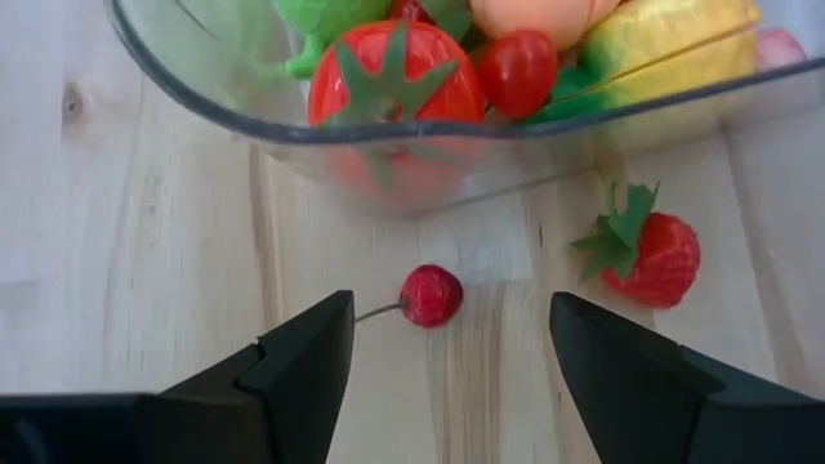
Robot, how far forward along the approach axis is the strawberry from your fingertips (centimetres)?

2.9cm or so.

What depth would a depth sensor at the camera report for the small cherry (centimetres)?

It's 15.2cm away.

What up/down adjustment of the end effector, in its own frame, centers it on the strawberry (centimetres)?

Jog 0.2cm up.

What left-right shift would put the TCP in line with the small cherry (centimetres)?

Roughly 0.4cm to the left.

How far left/right must the TCP travel to sit in line with the strawberry (centimetres)?

From here, 6.7cm to the right.

